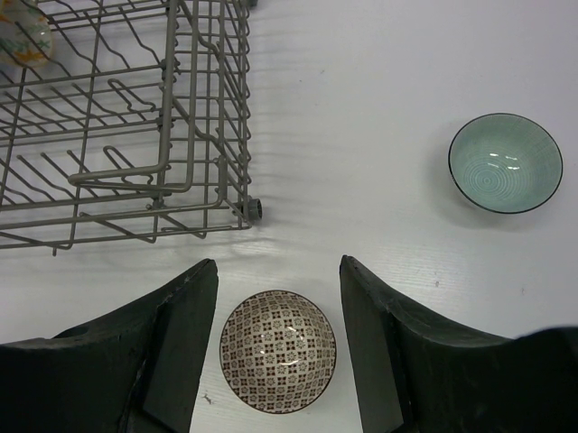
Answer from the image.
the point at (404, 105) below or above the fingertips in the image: above
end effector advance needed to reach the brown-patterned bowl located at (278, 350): 6.2 centimetres
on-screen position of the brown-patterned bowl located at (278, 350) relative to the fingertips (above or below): below
